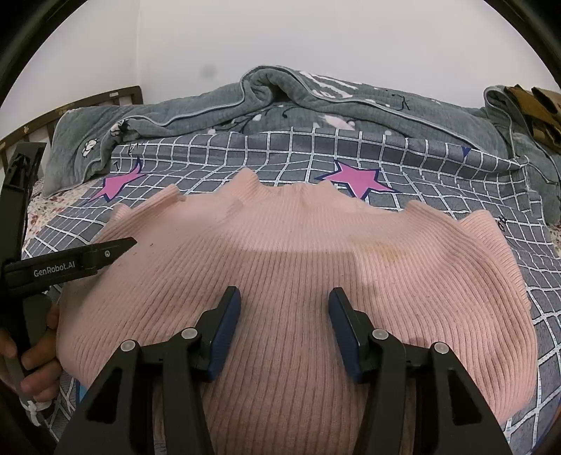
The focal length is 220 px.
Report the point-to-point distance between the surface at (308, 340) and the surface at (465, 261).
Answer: About 12.9 cm.
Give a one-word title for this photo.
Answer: Bedding
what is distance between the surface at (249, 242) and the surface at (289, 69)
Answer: Roughly 44.0 cm.
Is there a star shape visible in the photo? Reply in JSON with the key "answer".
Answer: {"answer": "yes"}
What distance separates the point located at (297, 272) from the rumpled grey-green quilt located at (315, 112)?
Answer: Just about 37.3 cm.
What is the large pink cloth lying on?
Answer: A checked cover
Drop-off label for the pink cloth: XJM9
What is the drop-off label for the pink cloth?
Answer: XJM9
